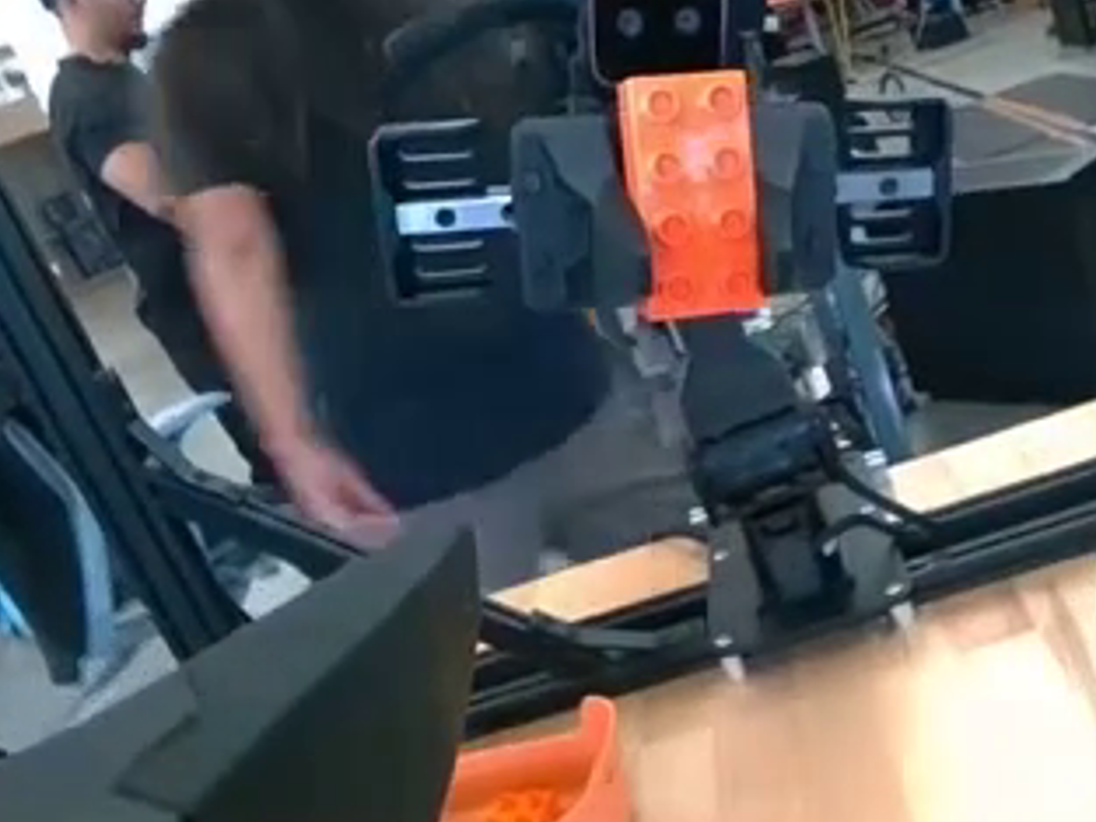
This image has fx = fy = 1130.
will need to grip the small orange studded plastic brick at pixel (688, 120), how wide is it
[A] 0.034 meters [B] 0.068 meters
[A] 0.034 meters
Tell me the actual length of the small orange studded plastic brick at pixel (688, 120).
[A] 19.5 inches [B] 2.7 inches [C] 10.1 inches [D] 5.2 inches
[B] 2.7 inches
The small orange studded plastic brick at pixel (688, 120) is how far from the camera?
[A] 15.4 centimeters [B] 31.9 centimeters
[B] 31.9 centimeters
